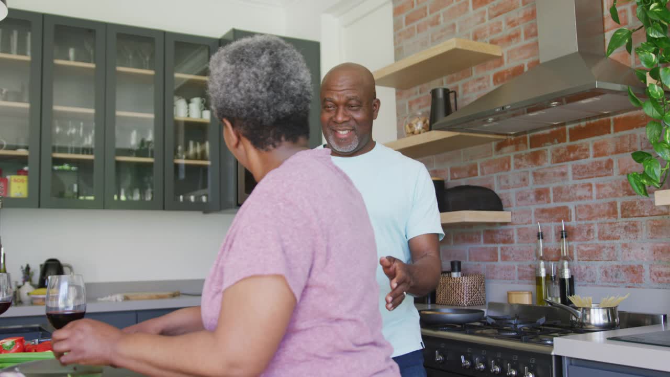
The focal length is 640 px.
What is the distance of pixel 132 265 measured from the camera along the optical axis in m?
4.06

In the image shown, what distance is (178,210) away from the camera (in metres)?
3.93

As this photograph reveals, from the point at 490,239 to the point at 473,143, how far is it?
445 mm

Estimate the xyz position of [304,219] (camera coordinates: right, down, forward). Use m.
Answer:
(-0.04, 0.04, 0.91)

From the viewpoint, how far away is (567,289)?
243 cm

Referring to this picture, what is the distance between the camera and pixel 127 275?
13.3 feet

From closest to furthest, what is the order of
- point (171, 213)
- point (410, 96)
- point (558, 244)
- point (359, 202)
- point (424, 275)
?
point (359, 202), point (424, 275), point (558, 244), point (410, 96), point (171, 213)

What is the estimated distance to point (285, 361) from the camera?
0.93 m

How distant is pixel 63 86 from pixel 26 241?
0.93 m

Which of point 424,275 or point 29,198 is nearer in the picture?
point 424,275

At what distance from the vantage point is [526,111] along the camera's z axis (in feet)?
7.68

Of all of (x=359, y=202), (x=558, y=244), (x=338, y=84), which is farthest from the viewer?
(x=558, y=244)

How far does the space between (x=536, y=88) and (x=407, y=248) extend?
0.83m

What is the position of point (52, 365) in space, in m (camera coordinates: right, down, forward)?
(-0.49, 0.31, 1.11)

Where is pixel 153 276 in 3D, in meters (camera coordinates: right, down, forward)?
(-1.16, 0.57, 4.12)

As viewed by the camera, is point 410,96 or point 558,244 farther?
point 410,96

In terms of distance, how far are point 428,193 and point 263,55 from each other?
94 centimetres

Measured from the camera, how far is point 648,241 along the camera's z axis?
2.25 meters

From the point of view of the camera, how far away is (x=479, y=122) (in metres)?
2.51

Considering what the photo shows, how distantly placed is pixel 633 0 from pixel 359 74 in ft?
3.05

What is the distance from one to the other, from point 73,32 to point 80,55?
137 mm

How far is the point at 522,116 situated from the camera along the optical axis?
2420 mm

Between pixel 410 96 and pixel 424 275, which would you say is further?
pixel 410 96
